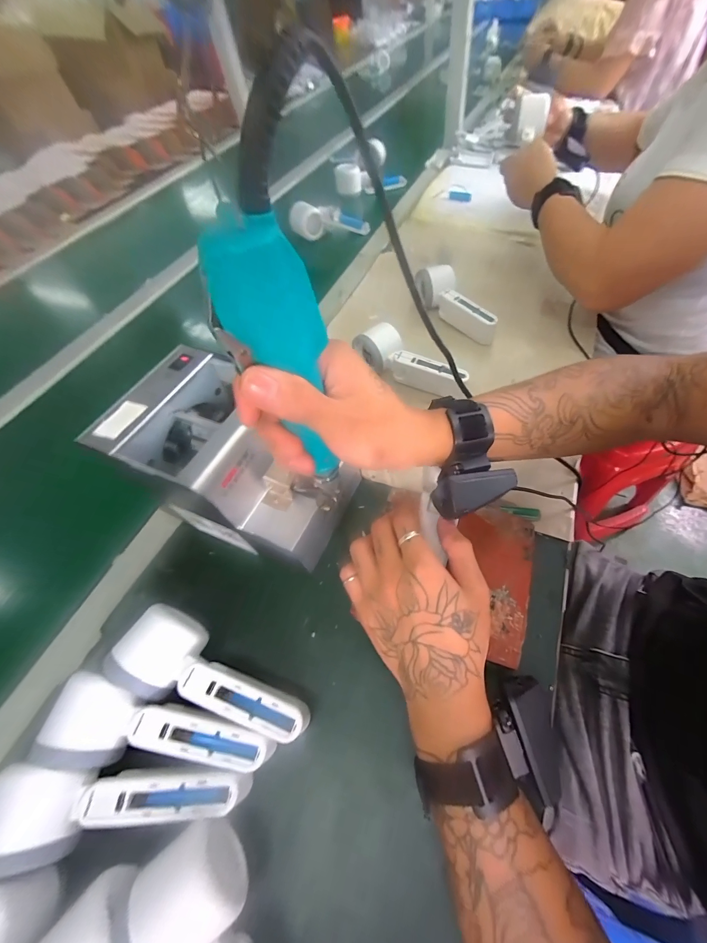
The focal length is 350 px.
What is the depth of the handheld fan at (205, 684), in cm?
28.1
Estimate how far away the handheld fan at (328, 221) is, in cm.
71.0
